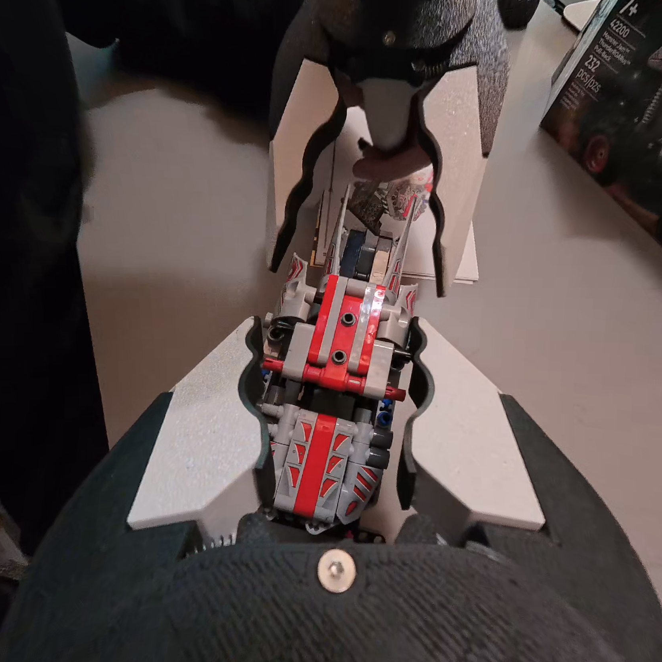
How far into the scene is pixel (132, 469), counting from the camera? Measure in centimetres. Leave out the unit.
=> 6.8
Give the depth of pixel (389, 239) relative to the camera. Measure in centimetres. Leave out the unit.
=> 18.1
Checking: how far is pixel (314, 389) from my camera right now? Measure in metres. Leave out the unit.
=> 0.138
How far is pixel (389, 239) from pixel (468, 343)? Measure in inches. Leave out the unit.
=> 3.9
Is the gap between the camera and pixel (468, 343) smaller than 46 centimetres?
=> Yep
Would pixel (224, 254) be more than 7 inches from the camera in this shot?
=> Yep
